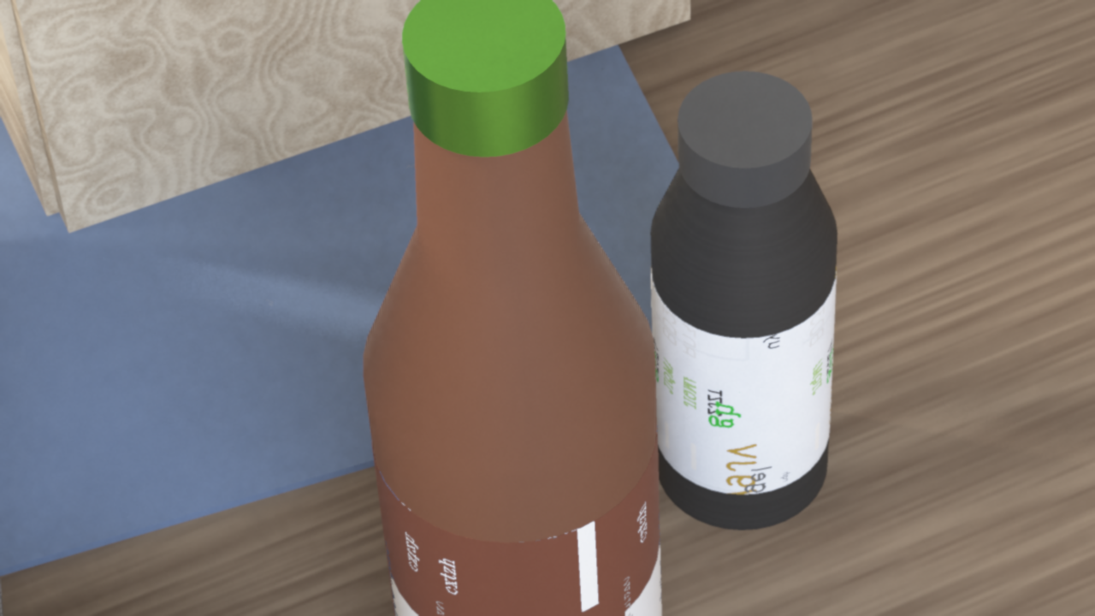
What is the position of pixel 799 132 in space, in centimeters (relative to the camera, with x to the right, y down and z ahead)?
(5.6, -3.9, 71.4)

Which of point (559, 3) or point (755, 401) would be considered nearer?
point (755, 401)

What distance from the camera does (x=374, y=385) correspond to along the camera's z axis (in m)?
0.649

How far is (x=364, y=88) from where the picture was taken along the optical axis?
0.876 metres

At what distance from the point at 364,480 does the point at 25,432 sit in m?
0.089

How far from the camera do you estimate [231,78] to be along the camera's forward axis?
853 mm

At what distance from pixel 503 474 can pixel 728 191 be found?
10.8 centimetres

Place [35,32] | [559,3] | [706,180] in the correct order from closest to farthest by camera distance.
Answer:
1. [706,180]
2. [35,32]
3. [559,3]

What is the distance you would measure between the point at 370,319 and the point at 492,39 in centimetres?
26.6

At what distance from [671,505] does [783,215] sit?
0.109 meters

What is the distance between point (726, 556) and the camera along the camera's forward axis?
79.3 centimetres

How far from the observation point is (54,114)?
835 mm

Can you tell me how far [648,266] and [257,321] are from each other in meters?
0.104

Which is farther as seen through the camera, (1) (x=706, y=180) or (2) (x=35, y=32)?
(2) (x=35, y=32)

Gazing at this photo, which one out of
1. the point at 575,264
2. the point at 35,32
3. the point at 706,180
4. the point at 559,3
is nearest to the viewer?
the point at 575,264

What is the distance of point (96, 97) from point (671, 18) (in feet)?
0.560

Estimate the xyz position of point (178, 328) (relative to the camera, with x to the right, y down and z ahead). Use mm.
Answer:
(-97, 5, 845)

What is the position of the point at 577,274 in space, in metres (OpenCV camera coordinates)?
(0.006, -0.007, 0.625)

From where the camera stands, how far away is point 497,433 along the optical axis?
0.634m

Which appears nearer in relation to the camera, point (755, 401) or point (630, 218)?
point (755, 401)

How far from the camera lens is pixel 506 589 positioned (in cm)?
66.8

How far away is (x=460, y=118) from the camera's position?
583 mm

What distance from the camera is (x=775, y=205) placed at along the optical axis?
2.365 ft
